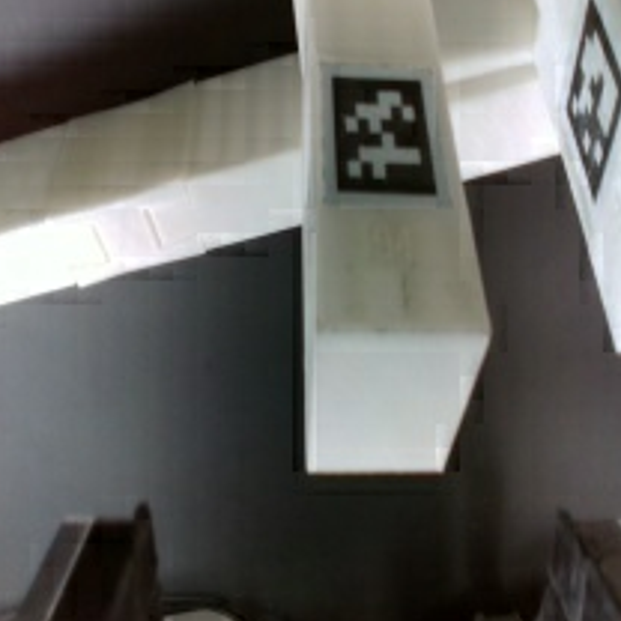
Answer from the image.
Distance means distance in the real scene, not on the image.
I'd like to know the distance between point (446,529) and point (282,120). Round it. Straight-line distance, point (446,529) to point (282,120): 28 cm.
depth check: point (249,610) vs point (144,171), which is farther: Checking point (249,610) against point (144,171), the farther from the camera turns out to be point (249,610).
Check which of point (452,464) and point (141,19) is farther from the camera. Between point (452,464) and point (141,19), the more distant from the lens is point (452,464).
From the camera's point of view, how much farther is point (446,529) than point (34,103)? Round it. Depth-wise, point (446,529) exceeds point (34,103) by 20 cm.
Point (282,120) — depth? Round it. The camera depth at point (282,120) is 16 cm.
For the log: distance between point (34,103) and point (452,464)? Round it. The Euclidean distance from point (34,103) to point (452,464) measures 27 cm.
